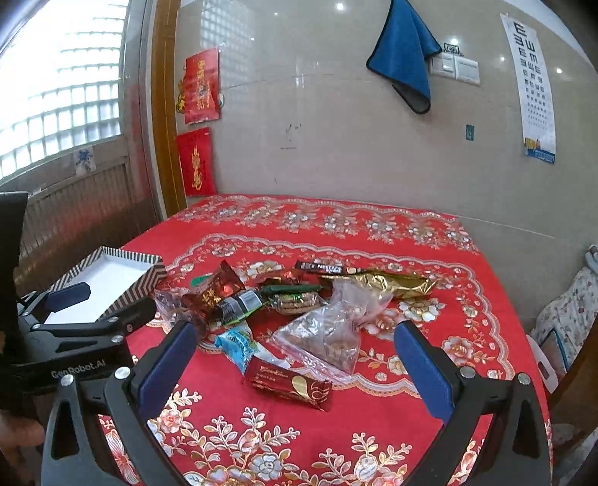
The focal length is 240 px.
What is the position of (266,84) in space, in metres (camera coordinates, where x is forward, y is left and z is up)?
(0.615, 0.100, 0.498)

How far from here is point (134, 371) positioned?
0.061 m

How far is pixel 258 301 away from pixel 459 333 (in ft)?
0.877

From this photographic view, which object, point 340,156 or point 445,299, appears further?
point 340,156

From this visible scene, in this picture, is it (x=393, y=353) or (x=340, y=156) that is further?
(x=340, y=156)

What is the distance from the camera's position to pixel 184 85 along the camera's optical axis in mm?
667

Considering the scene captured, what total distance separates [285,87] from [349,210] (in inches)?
16.76

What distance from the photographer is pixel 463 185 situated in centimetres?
57.3

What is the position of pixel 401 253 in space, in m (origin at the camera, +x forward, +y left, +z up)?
(0.421, -0.197, -0.020)

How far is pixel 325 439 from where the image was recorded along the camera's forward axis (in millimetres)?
150

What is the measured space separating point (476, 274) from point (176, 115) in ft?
3.451

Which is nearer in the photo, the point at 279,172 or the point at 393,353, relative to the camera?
the point at 393,353

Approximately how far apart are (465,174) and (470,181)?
2.8 centimetres

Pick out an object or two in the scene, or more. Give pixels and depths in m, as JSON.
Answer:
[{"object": "gold packet", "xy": [378, 282], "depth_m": 0.315}, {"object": "dark red bar", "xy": [288, 382], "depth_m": 0.190}]

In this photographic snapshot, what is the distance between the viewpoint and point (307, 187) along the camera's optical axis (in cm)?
73.0

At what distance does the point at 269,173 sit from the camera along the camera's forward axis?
29.30 inches

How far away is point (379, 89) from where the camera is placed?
1.756 feet

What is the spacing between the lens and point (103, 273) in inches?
14.31
